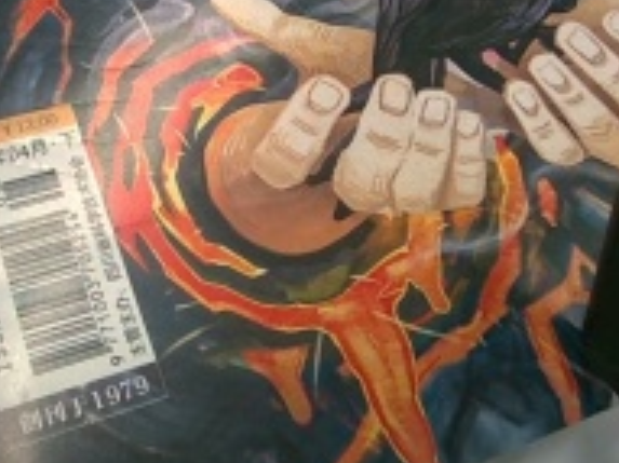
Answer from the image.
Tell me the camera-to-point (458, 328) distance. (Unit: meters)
about 0.091 m
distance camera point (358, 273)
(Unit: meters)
about 0.090 m
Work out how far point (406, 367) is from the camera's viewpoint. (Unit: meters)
about 0.088 m
